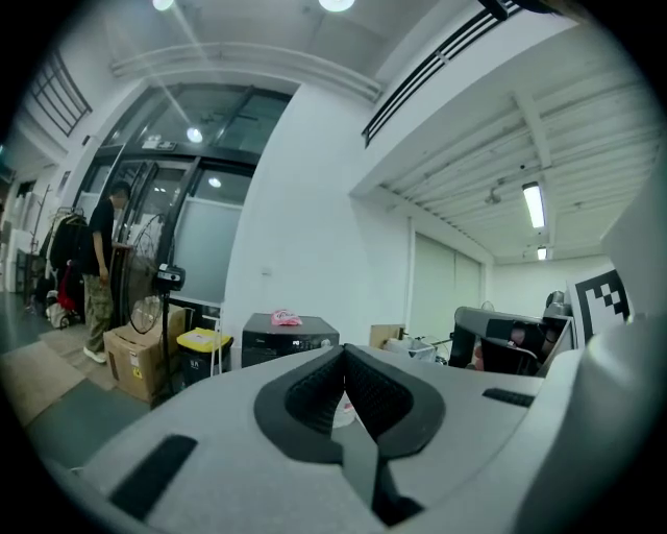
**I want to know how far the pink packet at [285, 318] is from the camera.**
106.1 centimeters

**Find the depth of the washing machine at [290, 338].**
84.1 centimeters

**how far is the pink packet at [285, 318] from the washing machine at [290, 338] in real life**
24.6 centimeters

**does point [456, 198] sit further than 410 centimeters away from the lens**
no

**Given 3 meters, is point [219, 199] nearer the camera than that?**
yes

